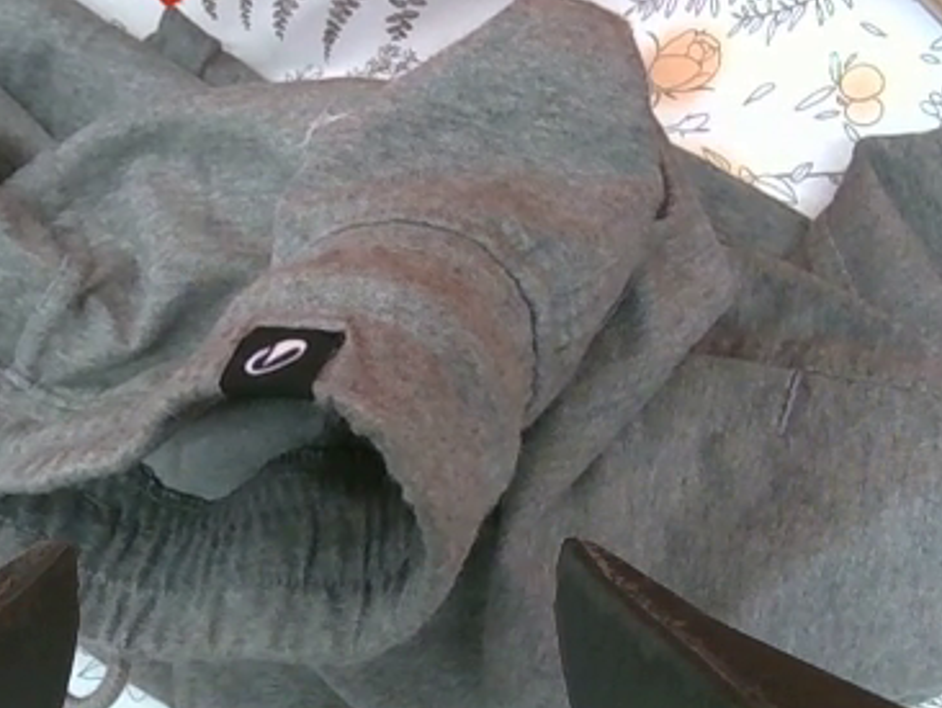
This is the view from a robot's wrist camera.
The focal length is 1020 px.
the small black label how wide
1.6 cm
